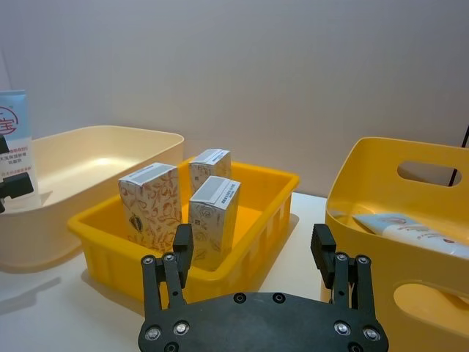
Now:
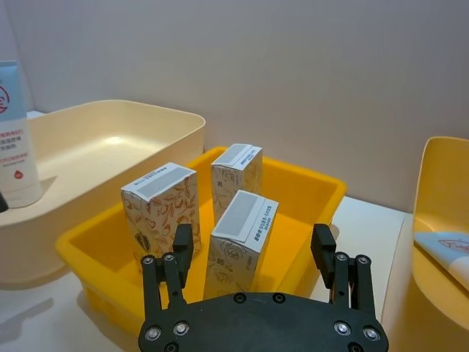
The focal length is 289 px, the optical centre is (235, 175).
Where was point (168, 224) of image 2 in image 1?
[156, 207]
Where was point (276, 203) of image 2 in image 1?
[239, 183]
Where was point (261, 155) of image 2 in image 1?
[229, 158]
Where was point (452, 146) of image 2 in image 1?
[379, 143]
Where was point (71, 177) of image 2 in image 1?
[65, 191]
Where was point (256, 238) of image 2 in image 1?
[223, 202]
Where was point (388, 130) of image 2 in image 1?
[332, 135]
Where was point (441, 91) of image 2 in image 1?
[365, 102]
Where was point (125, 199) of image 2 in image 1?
[122, 187]
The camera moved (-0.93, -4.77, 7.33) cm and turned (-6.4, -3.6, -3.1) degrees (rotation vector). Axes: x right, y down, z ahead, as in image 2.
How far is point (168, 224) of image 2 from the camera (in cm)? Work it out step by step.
Match in image 1: (156, 207)
Lens distortion: small
Without the rotation = (156, 207) rotated by (6.4, 3.6, 3.1) degrees = (175, 171)
Shift in y = 171 - 224 = -53 px
Pixels from centre = 171 - 175 = -4 px
Depth = (focal length * move down - pixels from centre * move ahead) / shift = (289 * (-4.77) - (-4) * 7.33) / (-53) = (-1378.53 - (-29.32)) / (-53) = -1349.21 / (-53) = 25.5 cm
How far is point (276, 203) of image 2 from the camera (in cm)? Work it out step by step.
Match in image 1: (239, 183)
Lens distortion: small
Without the rotation = (239, 183) rotated by (6.4, 3.6, 3.1) degrees = (258, 151)
Shift in y = 151 - 203 = -52 px
Pixels from centre = 151 - 175 = -24 px
Depth = (focal length * move down - pixels from centre * move ahead) / shift = (289 * (-4.77) - (-24) * 7.33) / (-52) = (-1378.53 - (-175.92)) / (-52) = -1202.61 / (-52) = 23.1 cm
